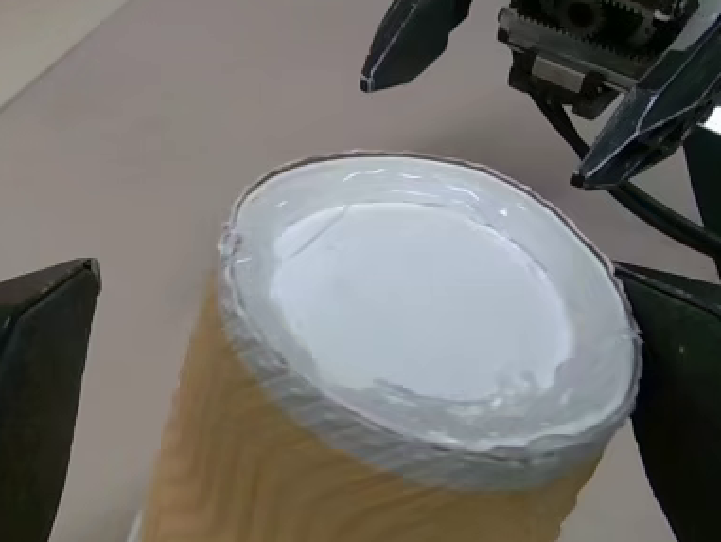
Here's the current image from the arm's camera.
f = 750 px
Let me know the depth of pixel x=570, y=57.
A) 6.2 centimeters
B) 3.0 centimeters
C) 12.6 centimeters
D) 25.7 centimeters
D

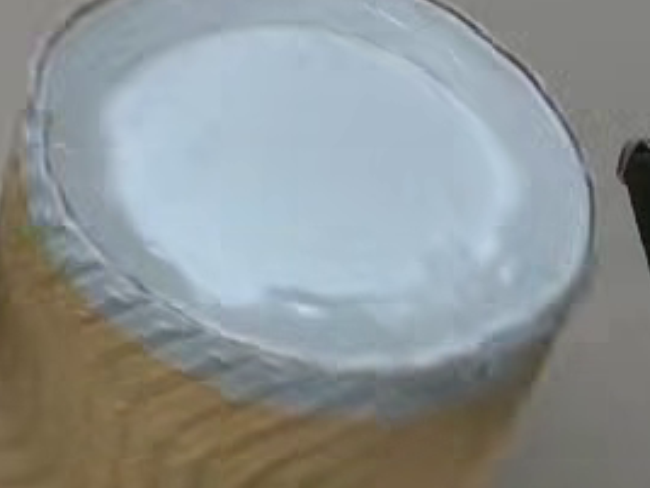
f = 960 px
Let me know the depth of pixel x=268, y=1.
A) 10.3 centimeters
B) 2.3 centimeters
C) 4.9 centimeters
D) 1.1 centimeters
A

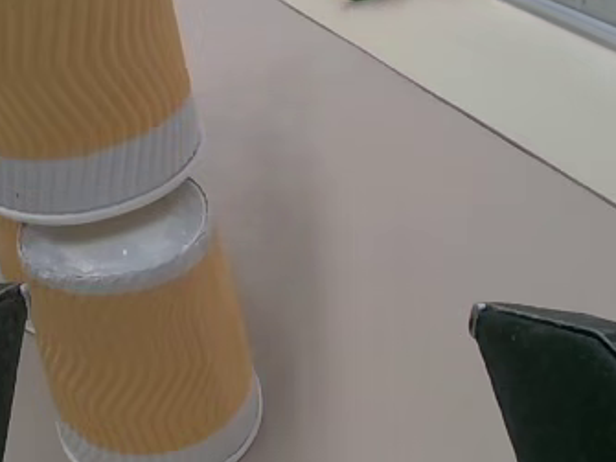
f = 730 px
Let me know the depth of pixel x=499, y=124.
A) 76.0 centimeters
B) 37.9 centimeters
B

